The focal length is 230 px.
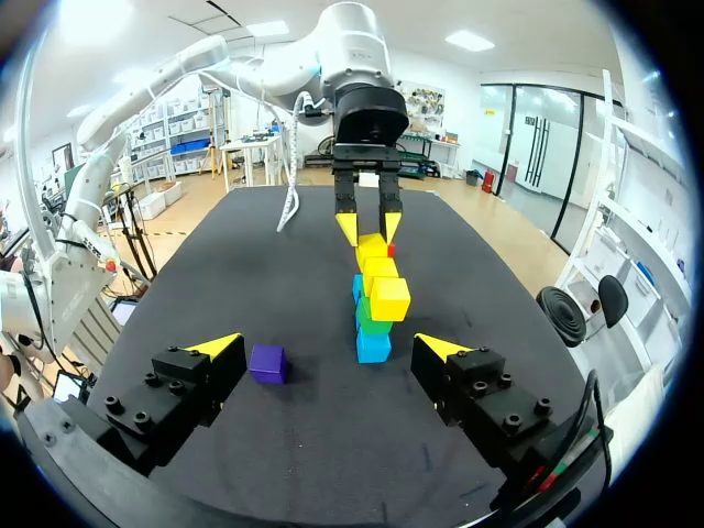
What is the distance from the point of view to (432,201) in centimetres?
65.5

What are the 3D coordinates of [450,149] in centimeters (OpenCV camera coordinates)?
(235.1, -221.3, 403.6)

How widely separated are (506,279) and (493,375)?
402 millimetres

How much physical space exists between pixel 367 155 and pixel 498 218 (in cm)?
331.5

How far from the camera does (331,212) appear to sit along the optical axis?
21.16 inches

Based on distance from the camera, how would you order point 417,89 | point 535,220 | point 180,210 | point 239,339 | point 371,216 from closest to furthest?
point 239,339, point 371,216, point 180,210, point 535,220, point 417,89

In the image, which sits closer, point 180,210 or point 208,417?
point 208,417

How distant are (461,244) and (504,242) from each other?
2291mm

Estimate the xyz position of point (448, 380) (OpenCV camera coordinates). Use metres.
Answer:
(0.038, 0.042, 0.064)

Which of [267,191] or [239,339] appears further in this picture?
[267,191]

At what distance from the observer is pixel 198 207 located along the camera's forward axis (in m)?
2.46

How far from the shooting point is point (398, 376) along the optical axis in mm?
217

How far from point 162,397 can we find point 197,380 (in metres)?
0.02

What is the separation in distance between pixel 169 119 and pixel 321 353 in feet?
17.03

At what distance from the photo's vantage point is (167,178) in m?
3.19

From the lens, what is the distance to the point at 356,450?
0.15 metres

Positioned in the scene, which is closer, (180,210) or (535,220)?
(180,210)

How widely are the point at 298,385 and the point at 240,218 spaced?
413 millimetres

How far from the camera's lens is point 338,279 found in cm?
34.6

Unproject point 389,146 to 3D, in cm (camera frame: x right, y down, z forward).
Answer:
(6.1, -12.6, 24.3)

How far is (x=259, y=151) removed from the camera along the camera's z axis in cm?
358.8

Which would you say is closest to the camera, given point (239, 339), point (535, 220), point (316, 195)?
point (239, 339)

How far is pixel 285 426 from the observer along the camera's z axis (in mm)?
166
